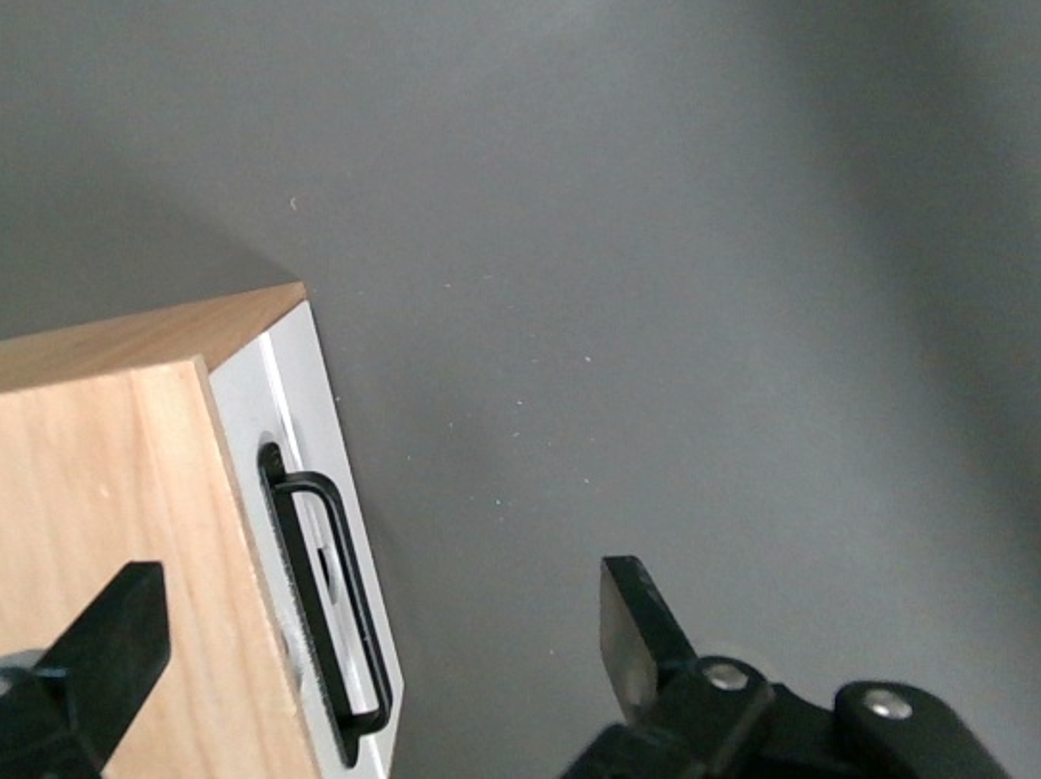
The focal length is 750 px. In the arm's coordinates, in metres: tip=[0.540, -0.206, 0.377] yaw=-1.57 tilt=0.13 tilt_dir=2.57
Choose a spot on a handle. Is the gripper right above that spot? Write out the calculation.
Handle: pixel (358, 597)
Going straight down, the gripper lands at: (456, 306)
Error right in the picture ~ -0.055 m
Error up in the picture ~ -0.150 m
Picture right, in the arm's axes = (cos(yaw), sin(yaw)) = (cos(-1.57), sin(-1.57)) = (0.001, -1.000)
Picture up, in the arm's axes = (-sin(yaw), cos(yaw)) = (1.000, 0.001)
Move = error right * picture right + error up * picture up = -0.055 * (0.001, -1.000) + (-0.150) * (1.000, 0.001) = (-0.150, 0.055) m
Target = tip + move = (0.540, -0.206) + (-0.150, 0.055) = (0.390, -0.151) m
Distance to move = sqrt((-0.150)**2 + 0.055**2) = 0.160 m
Lined up (within 0.02 m)? 0.160 >= 0.02, so no
